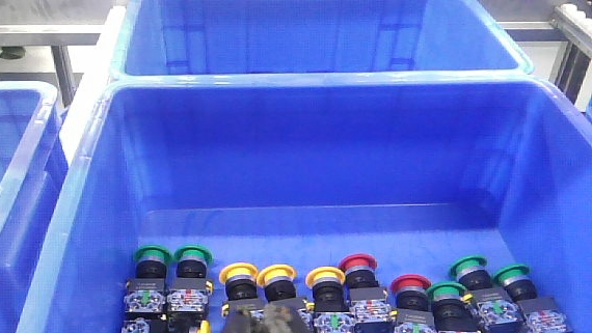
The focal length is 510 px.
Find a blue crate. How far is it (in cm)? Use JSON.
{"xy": [170, 36], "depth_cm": 76.9}
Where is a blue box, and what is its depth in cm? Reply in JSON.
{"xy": [420, 173], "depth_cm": 56.6}
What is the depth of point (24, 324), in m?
0.288
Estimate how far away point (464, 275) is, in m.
0.492
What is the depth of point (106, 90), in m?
0.471
